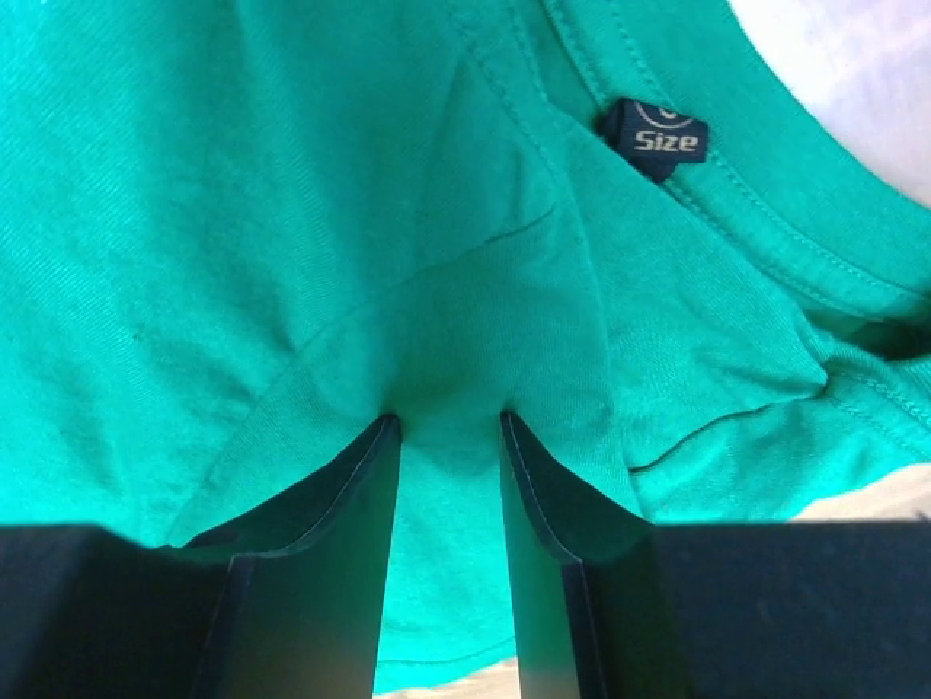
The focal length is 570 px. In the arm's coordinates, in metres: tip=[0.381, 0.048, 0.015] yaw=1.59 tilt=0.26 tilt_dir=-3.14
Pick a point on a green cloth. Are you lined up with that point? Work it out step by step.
Green cloth: at (296, 219)
Where the gripper would land: (446, 428)
Error right in the image ~ -0.030 m
Error up in the image ~ 0.057 m
Image right, in the arm's axes = (cos(yaw), sin(yaw)) = (cos(1.59), sin(1.59)) = (-0.019, 1.000)
Image up, in the arm's axes = (-sin(yaw), cos(yaw)) = (-1.000, -0.019)
Move = error right * image right + error up * image up = -0.030 * (-0.019, 1.000) + 0.057 * (-1.000, -0.019) = (-0.056, -0.031) m
New position = tip + move = (0.381, 0.048) + (-0.056, -0.031) = (0.325, 0.017) m
Distance to move = sqrt((-0.056)**2 + (-0.031)**2) = 0.064 m
Lined up (within 0.02 m)? 0.064 >= 0.02, so no
